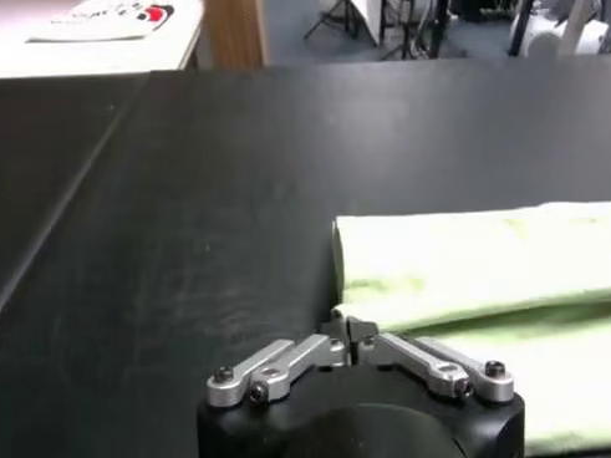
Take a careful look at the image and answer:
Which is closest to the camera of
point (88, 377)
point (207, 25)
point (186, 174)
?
point (88, 377)

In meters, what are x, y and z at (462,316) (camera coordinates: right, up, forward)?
(0.098, -0.055, 0.250)

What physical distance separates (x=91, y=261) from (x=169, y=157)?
0.481 feet

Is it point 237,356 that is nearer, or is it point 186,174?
point 237,356

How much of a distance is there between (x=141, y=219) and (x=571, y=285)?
0.325 m

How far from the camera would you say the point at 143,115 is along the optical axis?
49.3 cm

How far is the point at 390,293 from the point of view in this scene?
26.4cm

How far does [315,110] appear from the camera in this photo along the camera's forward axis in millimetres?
489

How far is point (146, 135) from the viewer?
1.498 feet

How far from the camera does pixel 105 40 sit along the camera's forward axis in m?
0.714

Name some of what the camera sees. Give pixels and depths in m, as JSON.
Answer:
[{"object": "fabric", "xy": [529, 261], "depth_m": 0.269}]

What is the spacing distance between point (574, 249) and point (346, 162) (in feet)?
0.694

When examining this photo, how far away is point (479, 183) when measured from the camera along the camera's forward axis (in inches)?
14.58

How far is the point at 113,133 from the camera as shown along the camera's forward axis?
0.461 metres

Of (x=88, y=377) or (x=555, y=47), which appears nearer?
(x=88, y=377)

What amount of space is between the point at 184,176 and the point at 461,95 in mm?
356

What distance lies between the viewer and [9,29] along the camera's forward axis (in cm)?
77.5

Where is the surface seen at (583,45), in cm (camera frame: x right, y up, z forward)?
(170.7, 112.7, 239.3)
